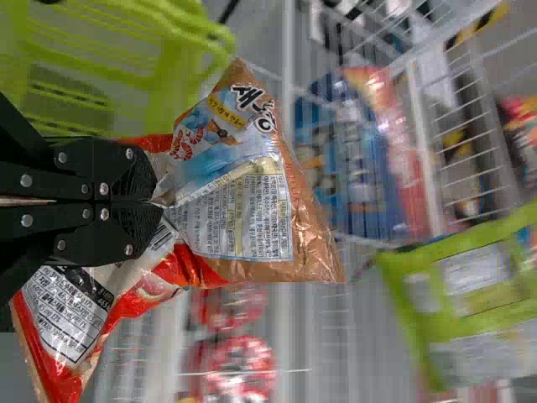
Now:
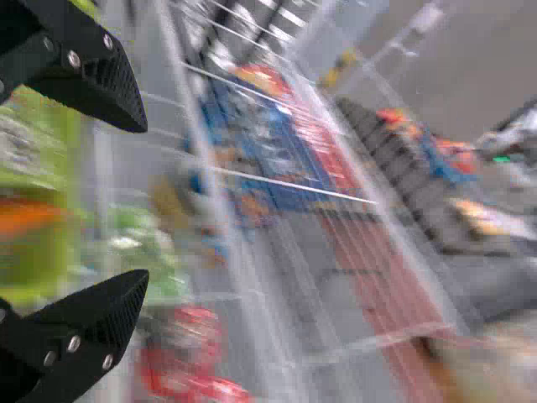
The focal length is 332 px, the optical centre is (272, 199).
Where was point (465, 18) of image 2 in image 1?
out of view
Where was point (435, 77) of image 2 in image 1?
out of view
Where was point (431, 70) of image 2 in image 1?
out of view
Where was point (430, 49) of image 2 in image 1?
out of view
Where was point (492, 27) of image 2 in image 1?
out of view
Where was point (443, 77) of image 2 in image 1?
out of view
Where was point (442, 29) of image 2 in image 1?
out of view
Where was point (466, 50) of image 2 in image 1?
out of view
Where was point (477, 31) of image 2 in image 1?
out of view
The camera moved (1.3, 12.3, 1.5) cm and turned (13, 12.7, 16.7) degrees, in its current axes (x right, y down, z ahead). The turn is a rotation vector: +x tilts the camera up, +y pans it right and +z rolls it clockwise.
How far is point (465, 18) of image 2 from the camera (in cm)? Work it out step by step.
Same point in image 1: out of view, so can't triangulate
Depth by eye ~ 154.7 cm
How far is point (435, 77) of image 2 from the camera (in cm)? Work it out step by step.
Same point in image 1: out of view, so can't triangulate
Depth by eye ~ 164.4 cm
